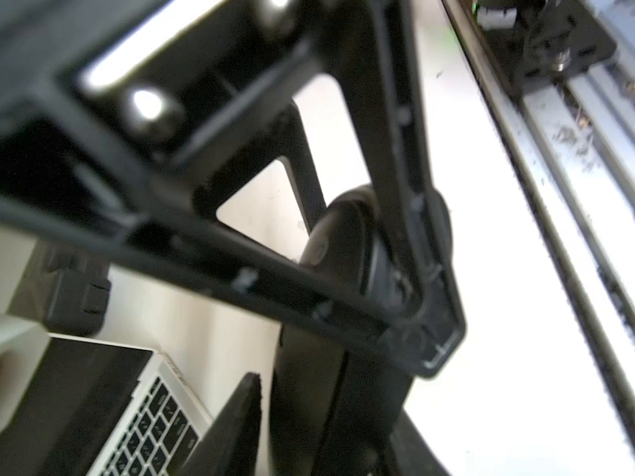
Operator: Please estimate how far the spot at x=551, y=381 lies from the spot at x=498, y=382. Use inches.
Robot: 1 inch
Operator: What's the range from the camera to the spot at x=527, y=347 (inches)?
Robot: 7 inches
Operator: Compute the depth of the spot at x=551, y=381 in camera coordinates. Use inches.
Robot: 6 inches
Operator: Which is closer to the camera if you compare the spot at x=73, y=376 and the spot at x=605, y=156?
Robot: the spot at x=605, y=156
